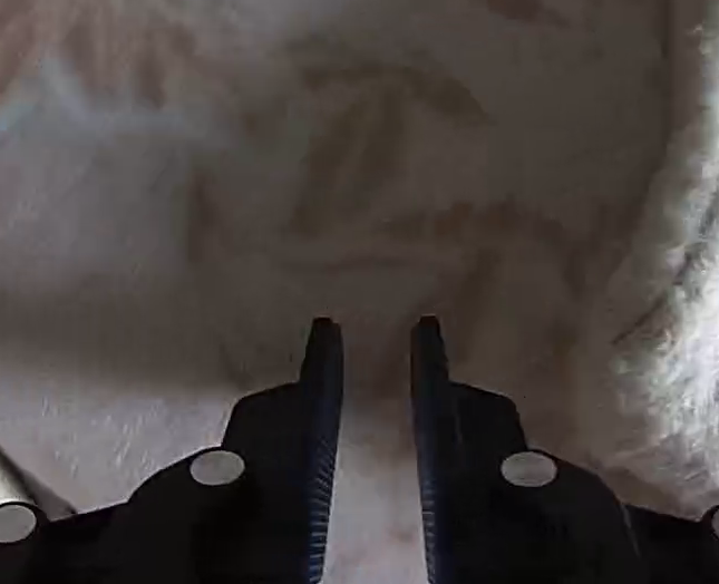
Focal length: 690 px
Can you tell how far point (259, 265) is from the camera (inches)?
5.4 inches
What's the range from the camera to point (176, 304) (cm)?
13.1 centimetres
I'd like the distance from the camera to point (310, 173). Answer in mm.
144 millimetres
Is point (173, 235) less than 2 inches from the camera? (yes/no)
no
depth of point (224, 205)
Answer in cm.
13.7 centimetres
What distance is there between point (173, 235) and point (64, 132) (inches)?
1.2 inches
